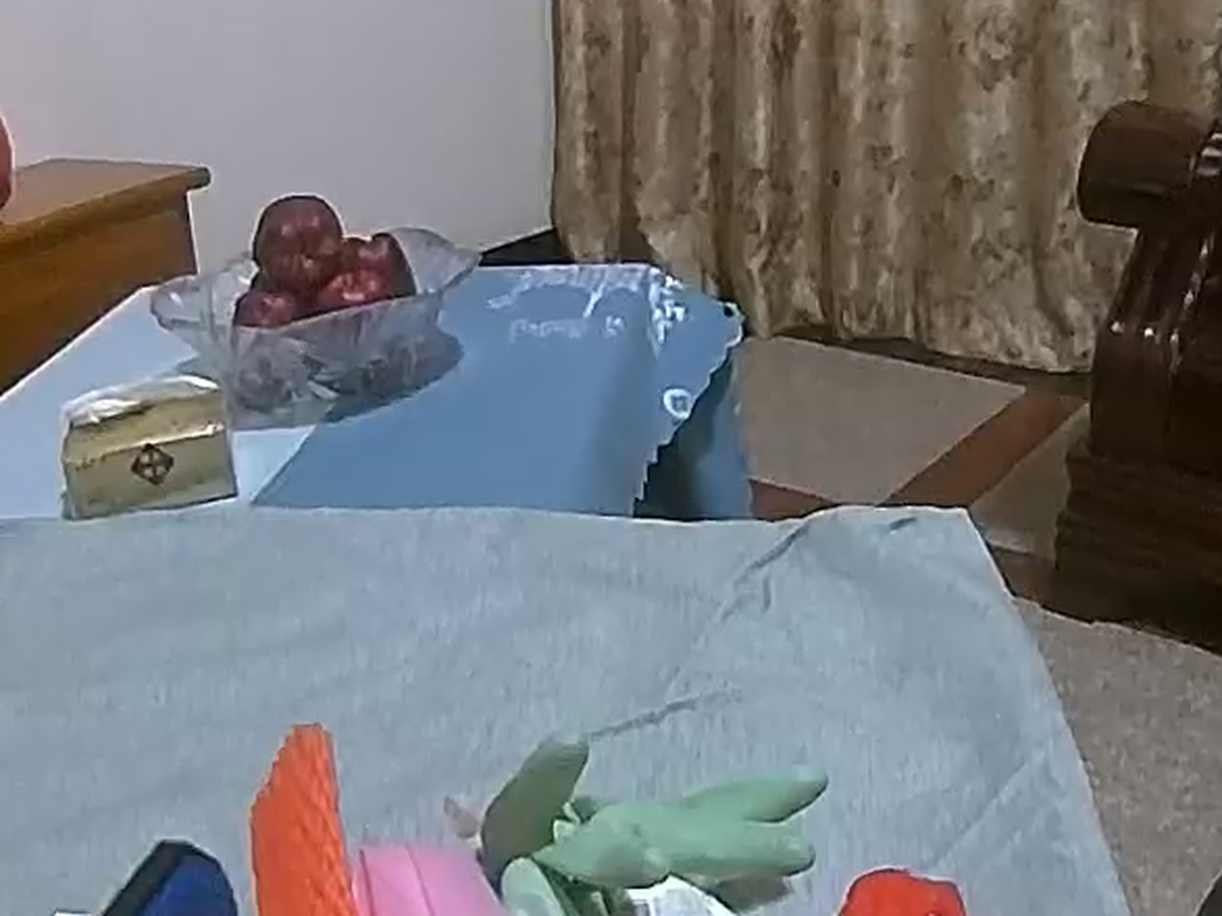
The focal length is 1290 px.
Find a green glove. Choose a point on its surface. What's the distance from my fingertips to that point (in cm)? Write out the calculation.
Where the fingertips would meet: pixel (766, 841), depth ≈ 13.1 cm
Green glove: pixel (706, 835), depth ≈ 40.5 cm
Ahead = object depth - fingertip depth = 40.5 - 13.1 = 27.4 cm
Right of the fingertips ≈ -2.0 cm
Down from the fingertips ≈ 7.1 cm
Distance = √(ahead² + right² + down²) = √(27.4² + (-2.0)² + 7.1²) = 28.4 cm
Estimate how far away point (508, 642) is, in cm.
63.0
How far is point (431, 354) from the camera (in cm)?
101.9
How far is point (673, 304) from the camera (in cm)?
124.7
